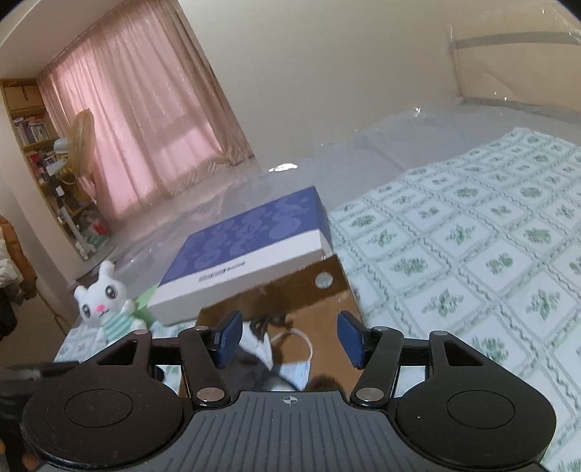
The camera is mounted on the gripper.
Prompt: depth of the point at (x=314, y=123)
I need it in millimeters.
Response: 1153 millimeters.

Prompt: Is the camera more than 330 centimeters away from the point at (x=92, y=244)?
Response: No.

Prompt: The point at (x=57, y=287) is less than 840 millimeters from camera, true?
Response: No.

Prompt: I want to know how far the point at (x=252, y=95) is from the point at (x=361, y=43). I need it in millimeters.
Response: 590 millimeters.

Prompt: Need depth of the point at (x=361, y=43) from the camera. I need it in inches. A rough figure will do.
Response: 39 inches.

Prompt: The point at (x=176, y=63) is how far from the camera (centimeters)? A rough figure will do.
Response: 149 centimeters.

